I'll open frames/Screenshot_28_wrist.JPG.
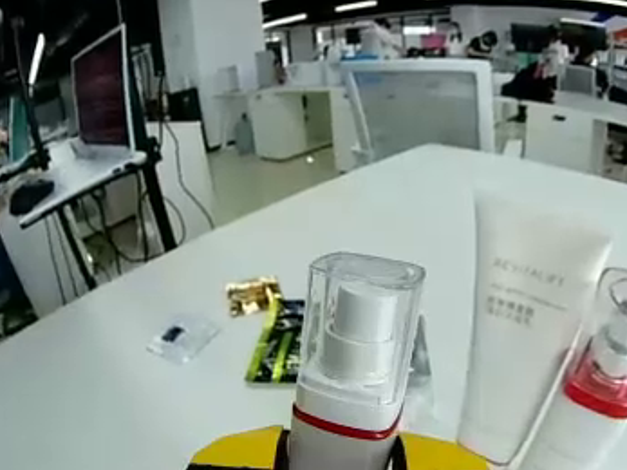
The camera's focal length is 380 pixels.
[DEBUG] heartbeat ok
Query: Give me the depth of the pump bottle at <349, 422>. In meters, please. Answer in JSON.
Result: {"result_m": 0.086}
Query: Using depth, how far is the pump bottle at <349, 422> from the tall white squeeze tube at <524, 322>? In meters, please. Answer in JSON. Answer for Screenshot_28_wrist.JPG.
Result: {"result_m": 0.096}
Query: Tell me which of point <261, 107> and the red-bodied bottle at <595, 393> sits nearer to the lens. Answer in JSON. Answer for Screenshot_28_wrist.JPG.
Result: {"result": "red-bodied bottle at <595, 393>"}
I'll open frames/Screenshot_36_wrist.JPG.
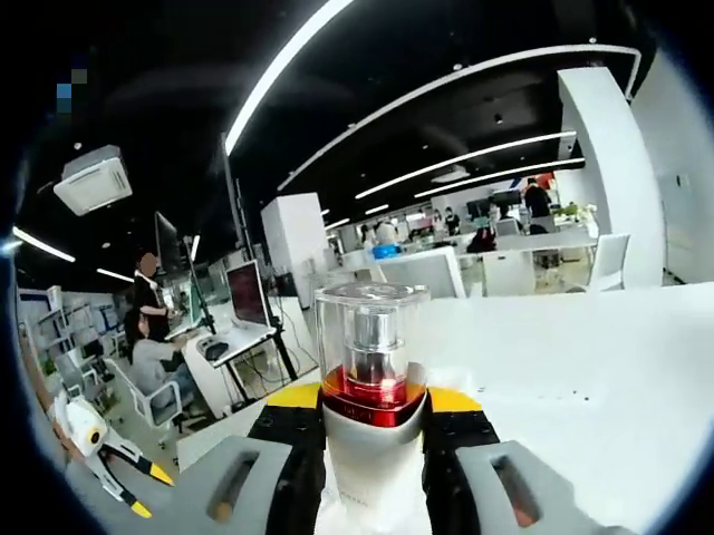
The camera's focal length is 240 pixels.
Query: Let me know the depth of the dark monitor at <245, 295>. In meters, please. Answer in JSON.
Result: {"result_m": 0.786}
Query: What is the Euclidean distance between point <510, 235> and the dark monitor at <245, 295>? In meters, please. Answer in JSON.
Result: {"result_m": 3.793}
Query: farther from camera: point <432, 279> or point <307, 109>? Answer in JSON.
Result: {"result": "point <307, 109>"}
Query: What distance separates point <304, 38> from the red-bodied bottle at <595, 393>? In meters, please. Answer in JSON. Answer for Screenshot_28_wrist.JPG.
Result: {"result_m": 5.990}
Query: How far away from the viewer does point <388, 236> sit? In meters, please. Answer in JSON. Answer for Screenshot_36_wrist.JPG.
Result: {"result_m": 4.559}
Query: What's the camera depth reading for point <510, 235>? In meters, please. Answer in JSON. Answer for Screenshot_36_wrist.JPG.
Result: {"result_m": 3.322}
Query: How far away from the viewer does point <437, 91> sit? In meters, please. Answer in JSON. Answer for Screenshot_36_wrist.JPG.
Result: {"result_m": 2.157}
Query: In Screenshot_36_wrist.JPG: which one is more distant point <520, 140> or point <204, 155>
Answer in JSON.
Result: {"result": "point <520, 140>"}
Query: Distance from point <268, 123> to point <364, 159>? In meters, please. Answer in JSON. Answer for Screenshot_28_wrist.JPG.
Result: {"result_m": 2.707}
